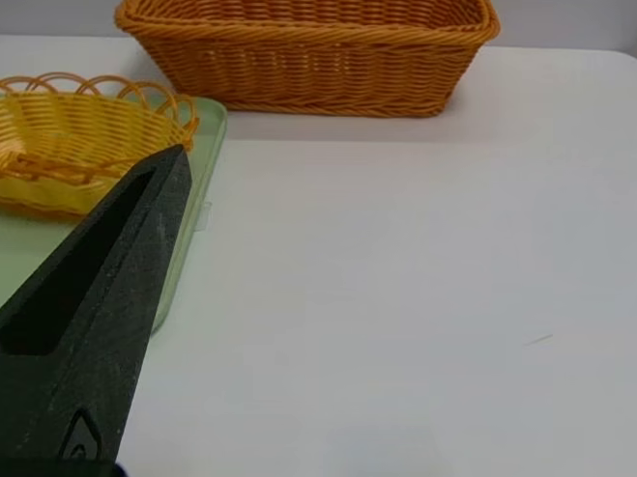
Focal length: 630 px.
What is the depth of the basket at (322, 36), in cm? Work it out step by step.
True size ≈ 26.2 cm
Edges: (123, 29), (485, 41)
Size in the image = √((485 - 123)² + (41 - 29)²) = 362 px
Distance from the camera = focal length × true size / size in the image = 630 × 26.2 / 362 = 45.6 cm
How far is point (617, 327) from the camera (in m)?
0.339
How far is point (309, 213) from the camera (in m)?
0.415
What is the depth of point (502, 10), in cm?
64.7
